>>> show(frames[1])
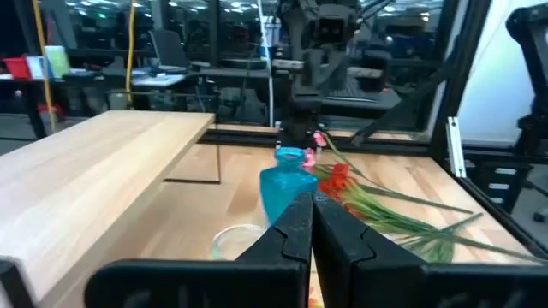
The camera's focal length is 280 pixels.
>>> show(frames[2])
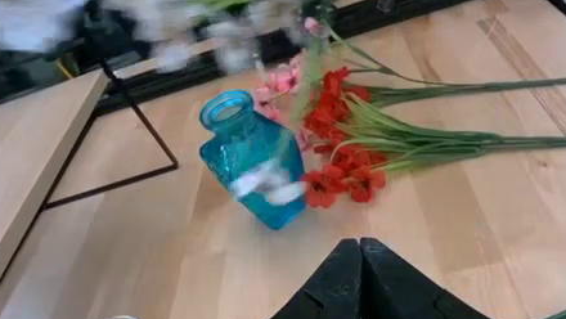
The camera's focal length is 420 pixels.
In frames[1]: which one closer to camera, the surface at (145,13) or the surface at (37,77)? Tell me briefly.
The surface at (37,77) is closest.
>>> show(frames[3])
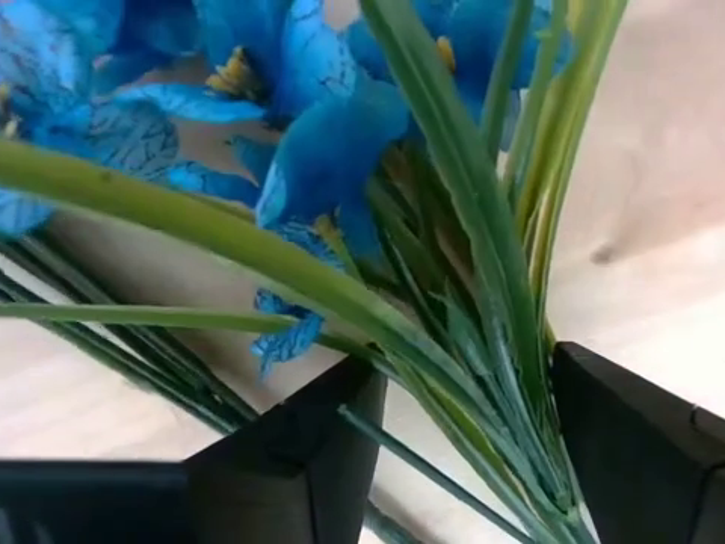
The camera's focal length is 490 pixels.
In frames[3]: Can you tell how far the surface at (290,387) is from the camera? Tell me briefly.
0.11 m, roughly.
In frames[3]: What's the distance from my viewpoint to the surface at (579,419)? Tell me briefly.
Roughly 0.08 m from the viewpoint.
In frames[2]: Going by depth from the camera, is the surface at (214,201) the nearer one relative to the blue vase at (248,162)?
No.
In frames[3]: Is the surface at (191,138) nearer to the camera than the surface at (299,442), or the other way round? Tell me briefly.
It looks like the surface at (299,442) is nearer.
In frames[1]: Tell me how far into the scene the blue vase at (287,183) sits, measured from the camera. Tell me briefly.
0.39 m.
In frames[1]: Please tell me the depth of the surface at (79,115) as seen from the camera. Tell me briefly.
Estimated at 2.51 m.
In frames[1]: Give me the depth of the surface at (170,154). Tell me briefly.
The camera is 0.34 m from the surface at (170,154).
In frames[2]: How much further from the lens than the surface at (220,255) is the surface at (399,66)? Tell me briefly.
The surface at (399,66) is 0.14 m farther back.
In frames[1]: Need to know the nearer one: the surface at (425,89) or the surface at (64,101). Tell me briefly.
The surface at (425,89) is closer to the camera.
